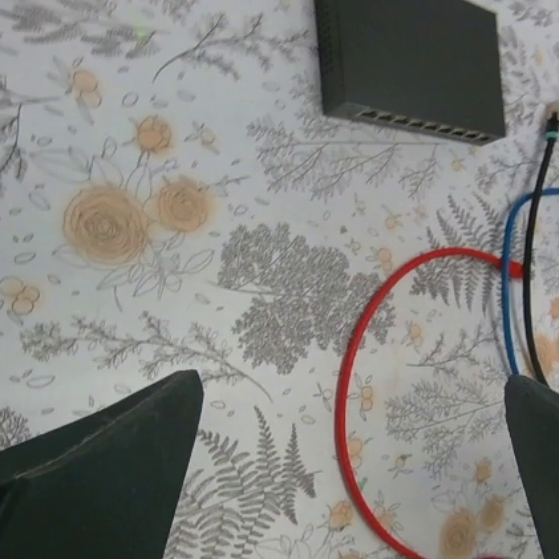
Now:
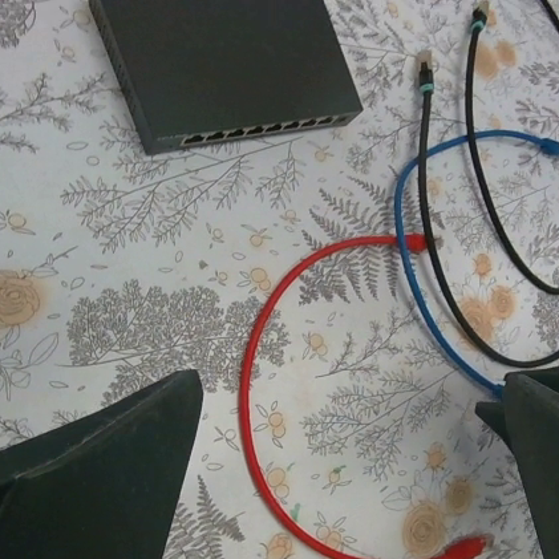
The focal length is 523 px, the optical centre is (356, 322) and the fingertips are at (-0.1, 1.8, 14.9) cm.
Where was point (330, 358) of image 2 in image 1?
[422, 350]
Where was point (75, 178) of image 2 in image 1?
[262, 115]
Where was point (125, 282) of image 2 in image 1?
[279, 223]
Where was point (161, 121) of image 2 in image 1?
[356, 88]
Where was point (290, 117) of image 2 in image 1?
[451, 122]
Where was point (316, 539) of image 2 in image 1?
[373, 516]
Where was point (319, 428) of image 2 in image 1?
[398, 412]
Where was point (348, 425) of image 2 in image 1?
[422, 418]
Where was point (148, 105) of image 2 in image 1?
[348, 70]
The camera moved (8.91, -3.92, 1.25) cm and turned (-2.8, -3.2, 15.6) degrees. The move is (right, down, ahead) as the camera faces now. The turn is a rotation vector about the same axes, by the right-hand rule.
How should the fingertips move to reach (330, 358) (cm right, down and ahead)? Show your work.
In image 1: (422, 350)
Lens distortion: small
Corrected for the turn = (422, 350) rotated by (2.8, 3.2, -15.6) degrees = (453, 302)
Shift in x = 453 - 330 = 123 px
Pixels from centre = 453 - 356 = 97 px
Depth = (focal length * move right - pixels from centre * move ahead) / shift = (523 * 8.91 - 97 * 1.25) / 123 = (4659.93 - 121.25) / 123 = 4538.68 / 123 = 36.9 cm
Right of the camera = (x - centre x) * depth / focal length = (330 - 356) * 36.9 / 523 = -1.8 cm
Down from the camera = (y - centre y) * depth / focal length = (358 - 322) * 36.9 / 523 = 2.5 cm
Offset = (right, down, depth) - fingertips = (-1.8, 2.5, 36.9) - (-0.1, 1.8, 14.9) = (-1.7, 0.7, 22.0) cm
Is that point where the fingertips would close? no
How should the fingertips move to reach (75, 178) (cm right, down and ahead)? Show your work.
In image 1: (262, 115)
Lens distortion: small
Corrected for the turn = (262, 115) rotated by (2.8, 3.2, -15.6) degrees = (234, 117)
Shift in x = 234 - 75 = 159 px
Pixels from centre = 234 - 356 = -122 px
Depth = (focal length * move right - pixels from centre * move ahead) / shift = (523 * 8.91 - (-122) * 1.25) / 159 = (4659.93 - (-152.5)) / 159 = 4812.43 / 159 = 30.3 cm
Right of the camera ~ -16.5 cm
Down from the camera ~ -8.4 cm
Offset = (right, down, depth) - fingertips = (-16.5, -8.4, 30.3) - (-0.1, 1.8, 14.9) = (-16.4, -10.2, 15.4) cm
Is that point where the fingertips would close? no
